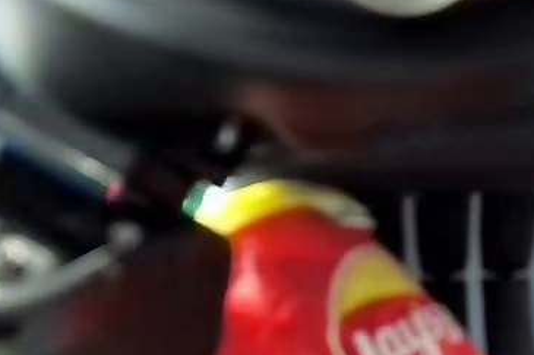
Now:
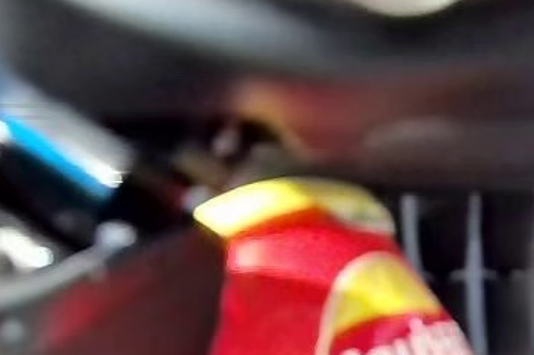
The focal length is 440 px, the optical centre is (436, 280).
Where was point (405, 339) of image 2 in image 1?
moved
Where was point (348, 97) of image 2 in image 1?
on the gripper
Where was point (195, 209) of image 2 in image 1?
on the gripper
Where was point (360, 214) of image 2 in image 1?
moved
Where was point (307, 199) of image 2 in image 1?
moved
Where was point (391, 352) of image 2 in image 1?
moved
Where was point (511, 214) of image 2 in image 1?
on the gripper
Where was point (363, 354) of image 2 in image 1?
moved
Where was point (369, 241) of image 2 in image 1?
moved
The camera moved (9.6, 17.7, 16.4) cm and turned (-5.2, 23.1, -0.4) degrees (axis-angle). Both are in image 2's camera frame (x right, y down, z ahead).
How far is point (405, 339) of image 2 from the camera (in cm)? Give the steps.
Match in image 1: it moved, so can't triangulate
Depth by eye ~ 7.5 cm
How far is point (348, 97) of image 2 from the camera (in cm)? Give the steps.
Match in image 1: it moves with the camera, so can't triangulate
Depth by eye ~ 5.4 cm
